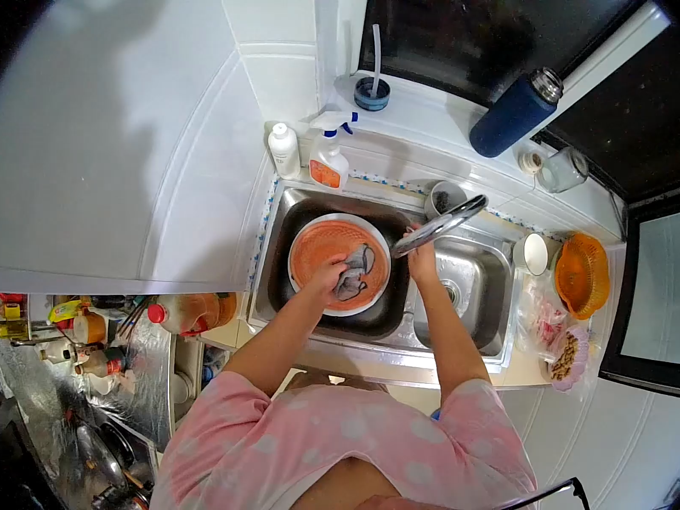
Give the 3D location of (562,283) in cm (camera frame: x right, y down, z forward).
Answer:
(74.1, 8.8, 63.4)

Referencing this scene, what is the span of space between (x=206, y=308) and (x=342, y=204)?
46.2cm

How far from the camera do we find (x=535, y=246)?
0.639m

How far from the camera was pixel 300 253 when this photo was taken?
30.09 inches

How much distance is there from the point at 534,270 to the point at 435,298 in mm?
451

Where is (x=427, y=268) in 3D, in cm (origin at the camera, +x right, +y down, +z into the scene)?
(18.1, 2.7, 52.2)

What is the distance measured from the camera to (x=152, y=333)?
631 millimetres

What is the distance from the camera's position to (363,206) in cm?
75.6

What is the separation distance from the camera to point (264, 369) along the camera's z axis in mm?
411

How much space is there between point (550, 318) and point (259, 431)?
2.808 feet

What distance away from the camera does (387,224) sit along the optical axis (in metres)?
0.774

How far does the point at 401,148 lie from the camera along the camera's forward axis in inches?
21.32

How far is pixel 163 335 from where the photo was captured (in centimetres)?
62.9

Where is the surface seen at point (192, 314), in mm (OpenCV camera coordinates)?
(-300, 118, 459)

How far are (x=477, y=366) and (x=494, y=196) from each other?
0.492 m

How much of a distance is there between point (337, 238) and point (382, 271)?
0.168m

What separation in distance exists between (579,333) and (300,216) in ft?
3.453

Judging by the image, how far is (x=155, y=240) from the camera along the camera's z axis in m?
0.263
